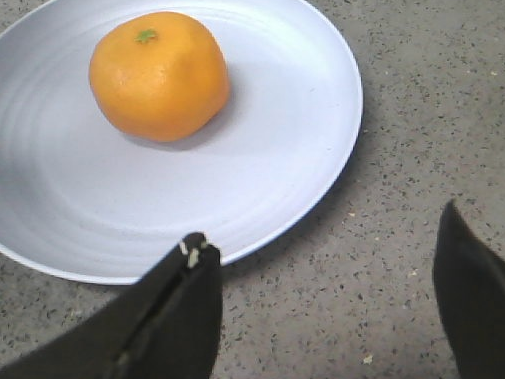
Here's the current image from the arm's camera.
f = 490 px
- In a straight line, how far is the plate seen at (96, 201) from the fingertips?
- 19.7cm.
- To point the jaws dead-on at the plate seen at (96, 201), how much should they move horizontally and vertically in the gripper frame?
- 12.3cm left; 6.1cm down.
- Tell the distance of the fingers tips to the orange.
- 16.9cm.
